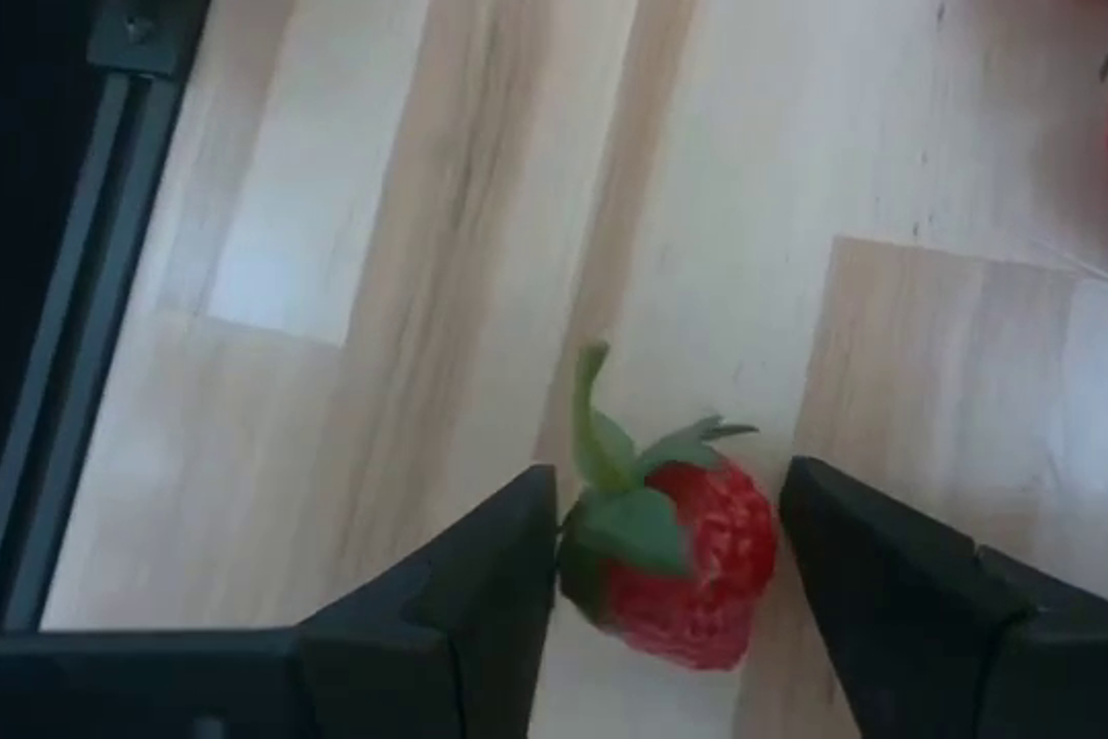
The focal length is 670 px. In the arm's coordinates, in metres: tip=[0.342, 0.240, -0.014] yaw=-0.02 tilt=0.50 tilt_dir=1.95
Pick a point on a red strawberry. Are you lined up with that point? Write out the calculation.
Red strawberry: pixel (678, 559)
Going straight down, the gripper lands at: (678, 487)
Gap right in the picture ~ 0.002 m
Gap up in the picture ~ -0.008 m
Picture right, in the arm's axes = (cos(yaw), sin(yaw)) = (cos(-0.02), sin(-0.02)) = (1.000, -0.020)
Picture up, in the arm's axes = (-sin(yaw), cos(yaw)) = (0.020, 1.000)
Move = gap right * picture right + gap up * picture up = 0.002 * (1.000, -0.020) + (-0.008) * (0.020, 1.000) = (0.002, -0.008) m
Target = tip + move = (0.342, 0.240) + (0.002, -0.008) = (0.344, 0.232) m
Distance to move = sqrt(0.002**2 + (-0.008)**2) = 0.008 m
Lined up (within 0.02 m)? 0.008 < 0.02, so yes
